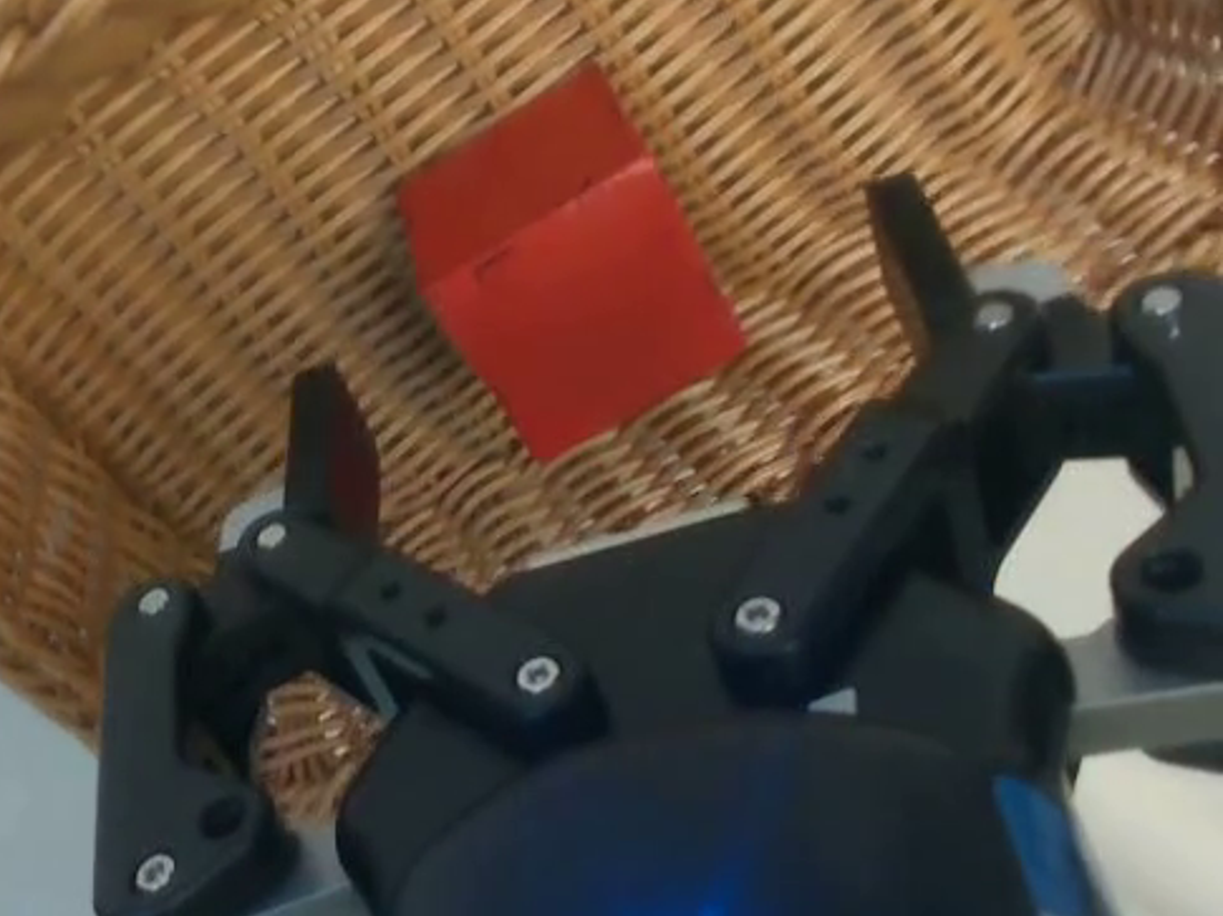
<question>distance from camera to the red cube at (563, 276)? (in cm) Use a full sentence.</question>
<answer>Looking through the camera, the red cube at (563, 276) is about 30 cm away.</answer>
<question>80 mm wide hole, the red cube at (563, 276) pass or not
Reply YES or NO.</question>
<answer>YES</answer>
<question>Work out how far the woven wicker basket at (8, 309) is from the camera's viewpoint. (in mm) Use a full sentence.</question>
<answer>Relative to the camera, the woven wicker basket at (8, 309) sits at a depth of 341 mm.</answer>
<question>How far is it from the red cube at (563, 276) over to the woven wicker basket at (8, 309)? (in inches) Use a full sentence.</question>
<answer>The red cube at (563, 276) and the woven wicker basket at (8, 309) sit about 5 in from each other.</answer>
